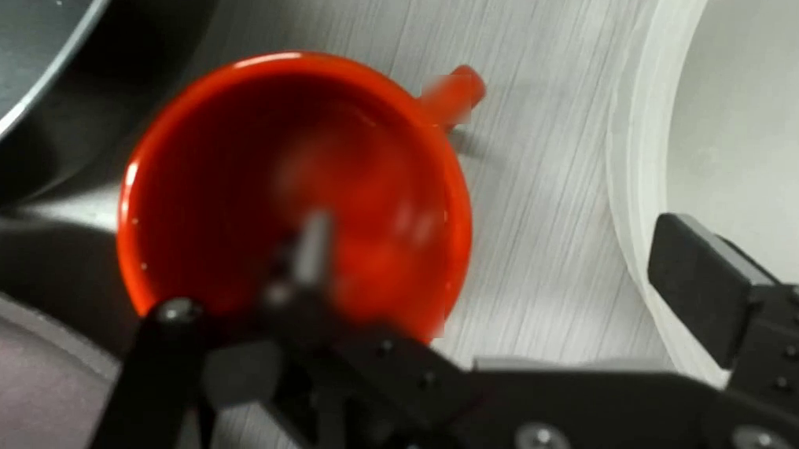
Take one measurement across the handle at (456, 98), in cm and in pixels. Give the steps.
True size ≈ 1.6 cm
Edge pixels: (440, 78), (468, 112)
Size in the image = √((468 - 440)² + (112 - 78)²) = 44 px
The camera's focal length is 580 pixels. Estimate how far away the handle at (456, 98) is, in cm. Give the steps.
Distance from the camera = focal length · true size / size in the image = 580 · 1.6 / 44 = 21.1 cm
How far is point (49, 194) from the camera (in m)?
0.22
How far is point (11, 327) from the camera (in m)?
0.22
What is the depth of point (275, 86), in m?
0.16
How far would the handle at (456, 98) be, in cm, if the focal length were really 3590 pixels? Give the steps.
Distance from the camera = focal length · true size / size in the image = 3590 · 1.6 / 44 = 130.5 cm
